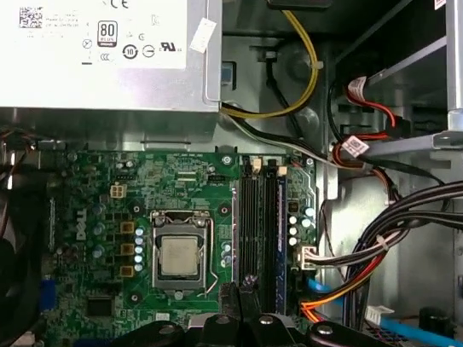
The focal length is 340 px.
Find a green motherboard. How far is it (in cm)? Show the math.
Position in the image: (148, 236)
Edges: (50, 251), (292, 251)
Size in pixels = 292 - 50 = 242 px
Physical size: about 20.5 cm
Depth = focal length * physical size / size in pixels = 340 * 20.5 / 242 = 28.8 cm
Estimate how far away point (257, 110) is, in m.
0.308
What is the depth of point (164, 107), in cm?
15.1
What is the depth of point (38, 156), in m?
0.260
